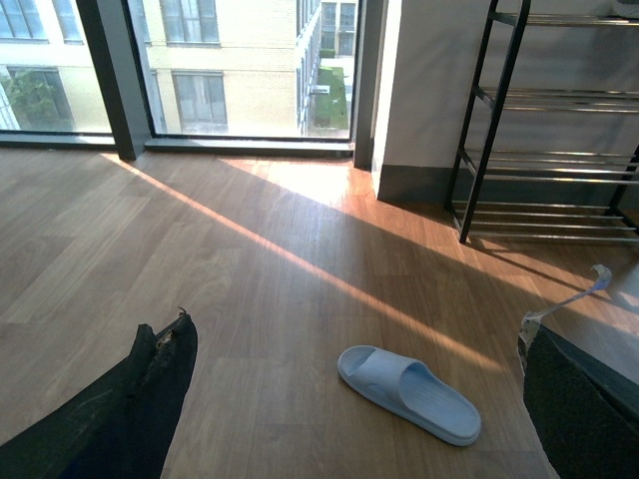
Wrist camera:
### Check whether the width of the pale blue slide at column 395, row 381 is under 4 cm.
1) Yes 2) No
2

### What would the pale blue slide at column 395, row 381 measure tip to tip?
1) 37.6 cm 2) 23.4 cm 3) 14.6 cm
2

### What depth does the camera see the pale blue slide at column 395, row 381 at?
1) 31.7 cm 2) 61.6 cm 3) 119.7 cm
2

